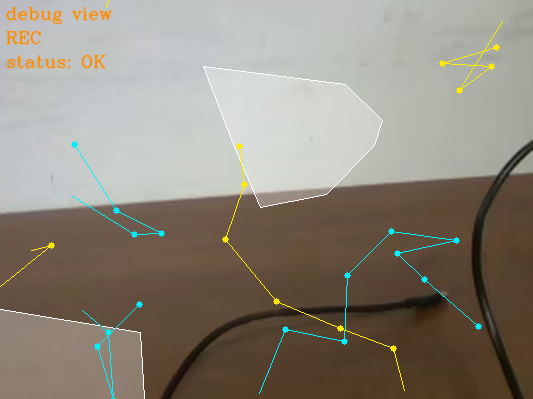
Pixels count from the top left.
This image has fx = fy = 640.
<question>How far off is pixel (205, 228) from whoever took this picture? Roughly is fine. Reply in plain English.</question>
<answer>Maybe 60 centimetres.</answer>
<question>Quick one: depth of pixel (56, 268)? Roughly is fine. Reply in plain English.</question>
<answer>Maybe 58 centimetres.</answer>
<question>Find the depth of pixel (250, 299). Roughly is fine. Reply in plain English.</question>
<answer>Approximately 47 centimetres.</answer>
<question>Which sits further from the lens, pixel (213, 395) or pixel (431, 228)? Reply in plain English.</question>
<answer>Pixel (431, 228) is the more distant one.</answer>
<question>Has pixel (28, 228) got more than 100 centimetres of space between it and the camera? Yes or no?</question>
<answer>No.</answer>
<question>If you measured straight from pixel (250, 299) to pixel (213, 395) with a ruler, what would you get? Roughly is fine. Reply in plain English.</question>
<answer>Approximately 10 centimetres.</answer>
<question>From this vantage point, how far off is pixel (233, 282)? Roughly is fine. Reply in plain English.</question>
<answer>The camera is 50 centimetres from pixel (233, 282).</answer>
